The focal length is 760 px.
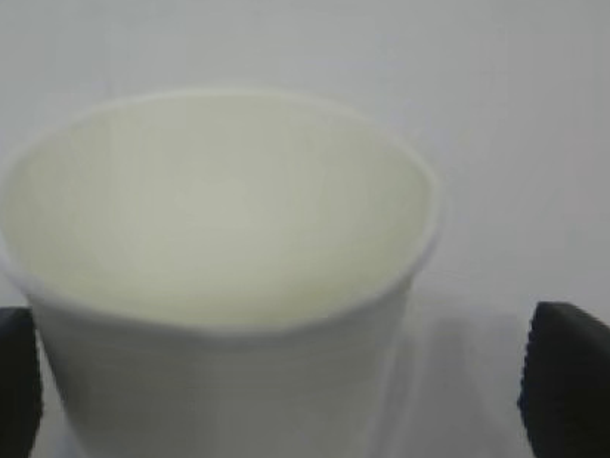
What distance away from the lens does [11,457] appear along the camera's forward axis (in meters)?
0.113

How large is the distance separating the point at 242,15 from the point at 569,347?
0.350 feet

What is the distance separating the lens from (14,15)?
17.4 centimetres

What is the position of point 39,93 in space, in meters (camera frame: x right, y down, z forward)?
(-0.063, -0.032, 0.179)

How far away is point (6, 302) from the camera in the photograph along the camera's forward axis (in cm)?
18.8

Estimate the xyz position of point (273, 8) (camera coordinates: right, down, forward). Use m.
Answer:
(-0.007, -0.051, 0.175)

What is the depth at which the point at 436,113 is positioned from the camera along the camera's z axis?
18.1 cm

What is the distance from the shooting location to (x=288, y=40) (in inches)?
6.95

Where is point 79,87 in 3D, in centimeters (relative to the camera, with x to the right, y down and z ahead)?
(-5.4, -3.4, 17.9)

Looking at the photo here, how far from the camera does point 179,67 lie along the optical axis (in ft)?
0.588

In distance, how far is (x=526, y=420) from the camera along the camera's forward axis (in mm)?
127

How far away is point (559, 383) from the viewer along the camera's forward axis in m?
0.114

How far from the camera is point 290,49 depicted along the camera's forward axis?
0.177m

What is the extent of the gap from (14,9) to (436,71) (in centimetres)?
10.0

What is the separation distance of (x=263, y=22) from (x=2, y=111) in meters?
0.066
